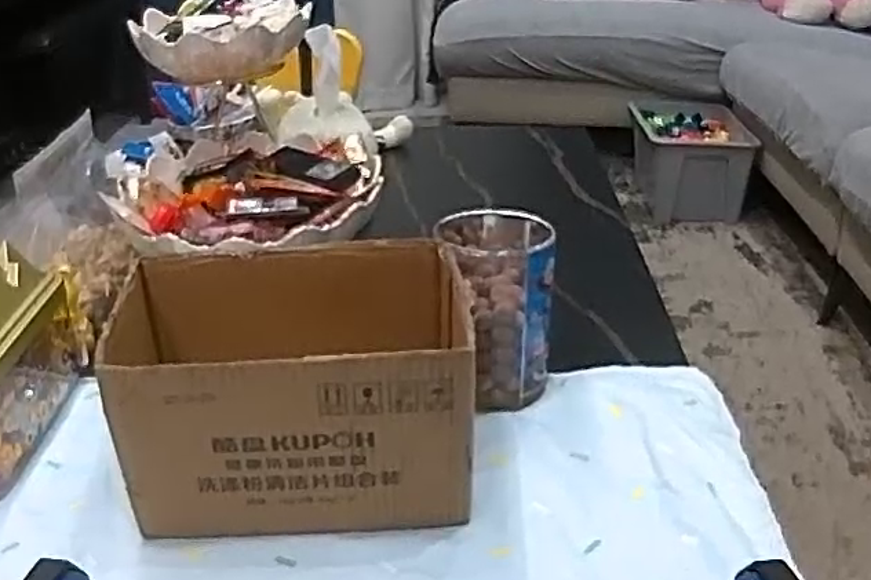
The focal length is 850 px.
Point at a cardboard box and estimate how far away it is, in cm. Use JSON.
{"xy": [287, 391], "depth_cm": 50.4}
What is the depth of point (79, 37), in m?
2.248
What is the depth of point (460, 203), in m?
1.069
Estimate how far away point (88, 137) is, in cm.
91.5
